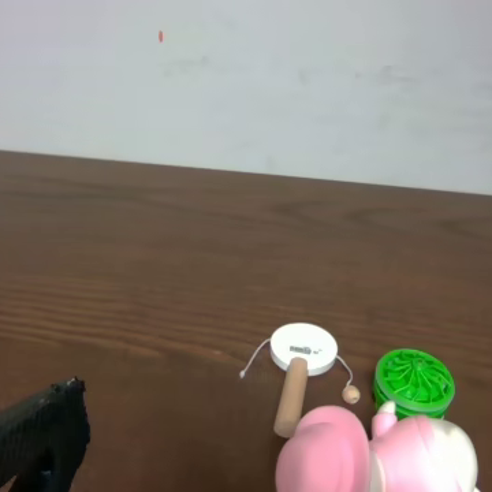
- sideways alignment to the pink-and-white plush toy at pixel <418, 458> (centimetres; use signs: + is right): 6.4
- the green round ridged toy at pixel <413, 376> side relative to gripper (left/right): right
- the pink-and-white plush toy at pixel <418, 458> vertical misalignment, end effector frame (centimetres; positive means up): -12.2
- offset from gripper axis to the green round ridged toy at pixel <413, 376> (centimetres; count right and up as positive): [8.0, -13.3]
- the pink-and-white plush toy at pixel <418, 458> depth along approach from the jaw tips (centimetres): 8.3
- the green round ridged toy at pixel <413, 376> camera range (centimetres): 29.2
